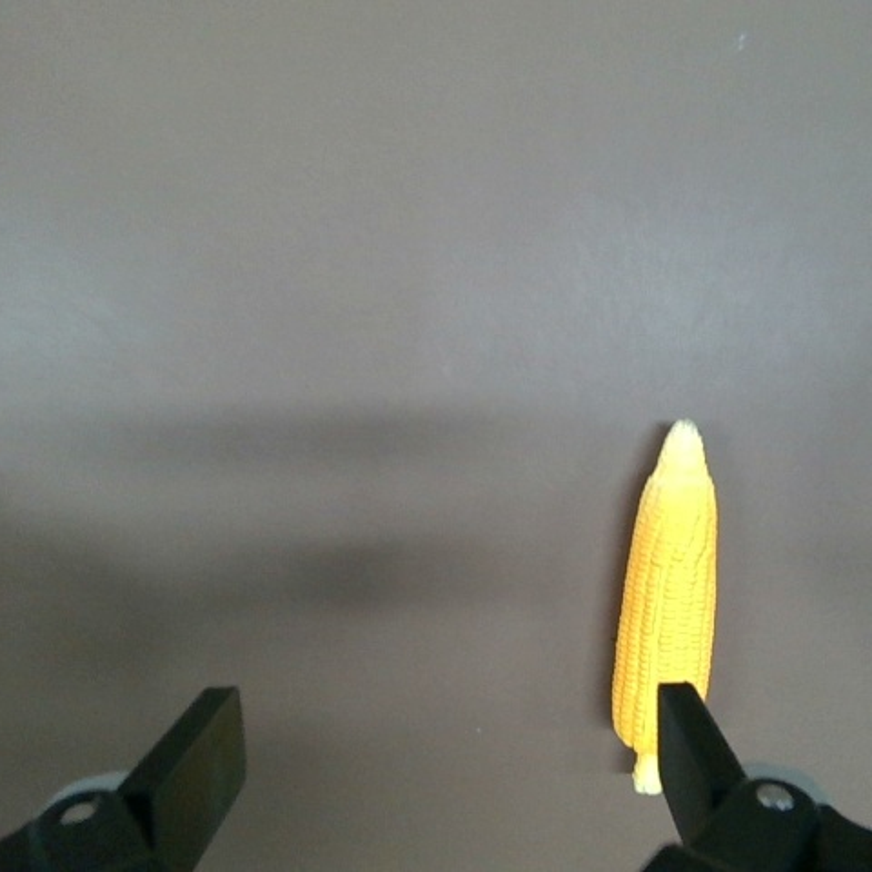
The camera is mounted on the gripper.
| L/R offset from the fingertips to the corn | 10.1 cm right. |
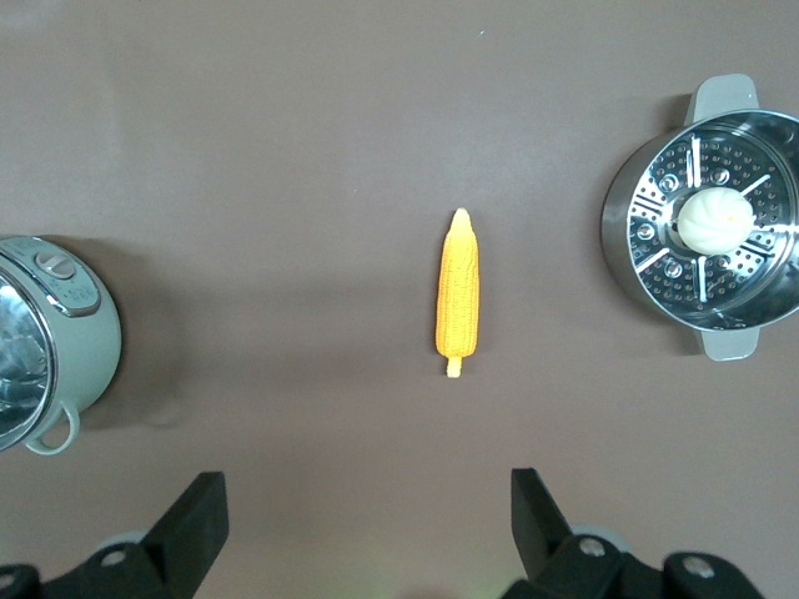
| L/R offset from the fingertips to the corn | 8.2 cm right. |
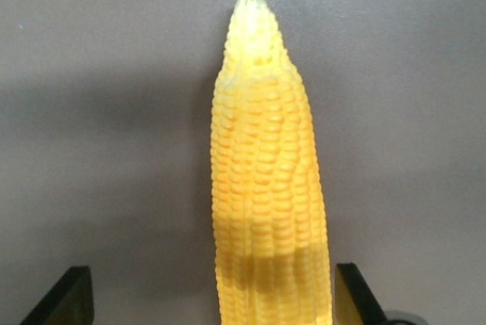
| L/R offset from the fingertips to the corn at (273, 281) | 2.3 cm right. |
